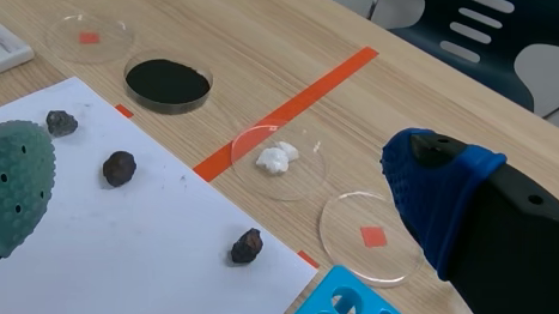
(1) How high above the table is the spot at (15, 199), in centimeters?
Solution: 22.8
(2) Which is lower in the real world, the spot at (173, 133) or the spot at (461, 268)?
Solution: spot at (173, 133)
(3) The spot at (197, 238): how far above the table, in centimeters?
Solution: 0.0
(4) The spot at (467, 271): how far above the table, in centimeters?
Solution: 24.5
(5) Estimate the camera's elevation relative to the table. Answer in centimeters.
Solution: 32.1
